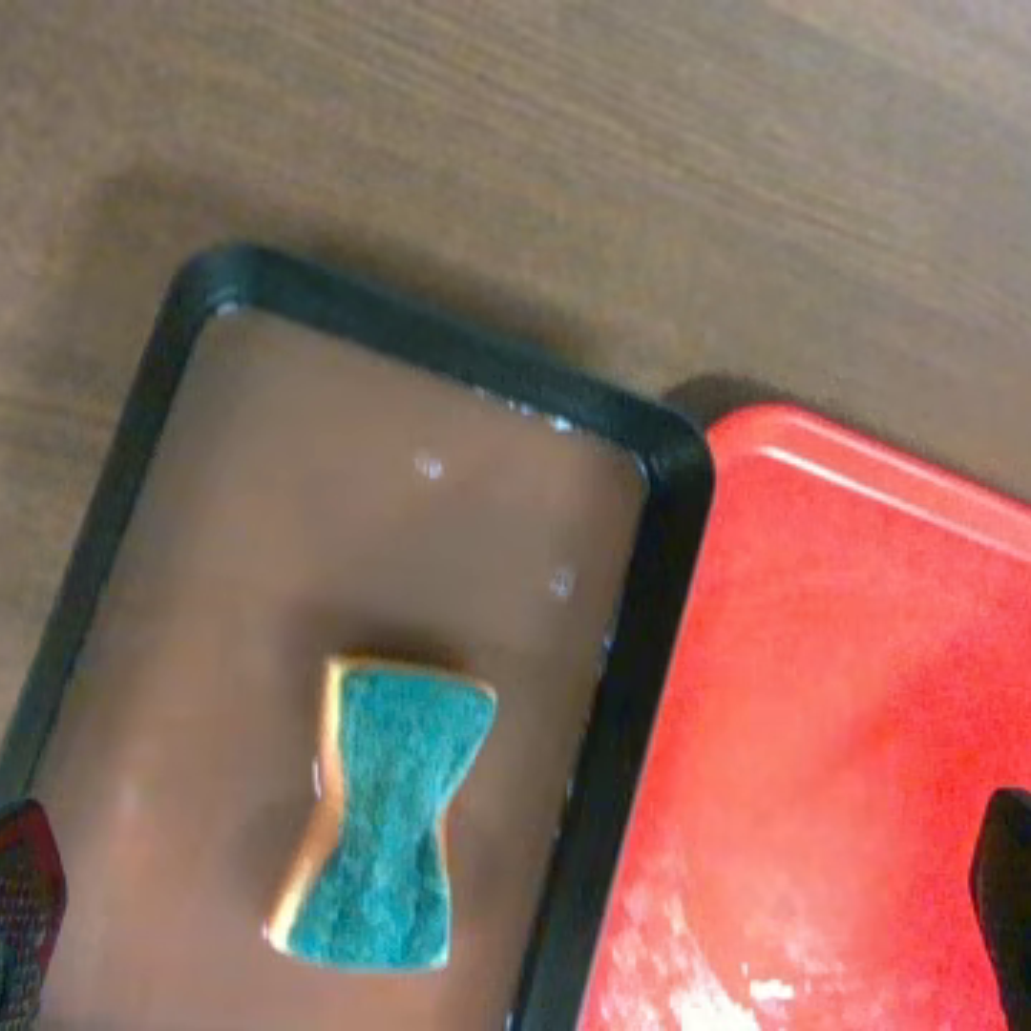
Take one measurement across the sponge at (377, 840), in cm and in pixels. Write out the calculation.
Real size ~ 9.1 cm
Edge pixels: (352, 969), (412, 666)
Size in the image = sqrt((412 - 352)**2 + (969 - 666)**2) = 309 px
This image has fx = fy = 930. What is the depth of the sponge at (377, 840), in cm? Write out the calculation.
Distance from the camera = focal length * real size / size in the image = 930 * 9.1 / 309 = 27.4 cm
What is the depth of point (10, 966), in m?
0.086
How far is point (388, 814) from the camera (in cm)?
28.3
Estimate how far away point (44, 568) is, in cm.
28.7
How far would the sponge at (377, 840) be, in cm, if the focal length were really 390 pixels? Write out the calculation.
Distance from the camera = focal length * real size / size in the image = 390 * 9.1 / 309 = 11.5 cm
